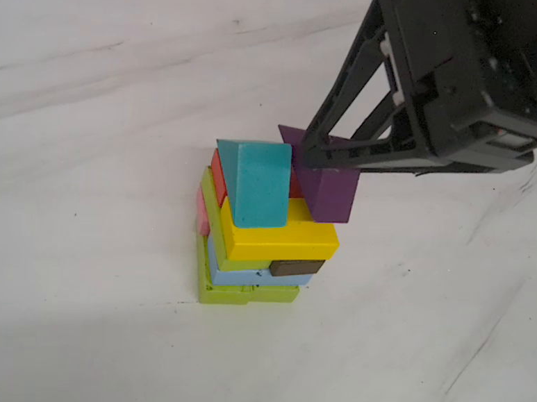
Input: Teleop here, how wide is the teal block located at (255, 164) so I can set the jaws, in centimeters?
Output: I'd estimate 3.3 cm.
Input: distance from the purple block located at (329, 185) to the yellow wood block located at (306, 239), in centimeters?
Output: About 3.0 cm.
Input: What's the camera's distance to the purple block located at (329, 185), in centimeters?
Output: Depth: 24.7 cm.
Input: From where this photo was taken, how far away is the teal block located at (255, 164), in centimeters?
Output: 23.8 cm from the camera.
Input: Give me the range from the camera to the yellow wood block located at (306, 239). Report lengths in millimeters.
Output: It's about 252 mm away.
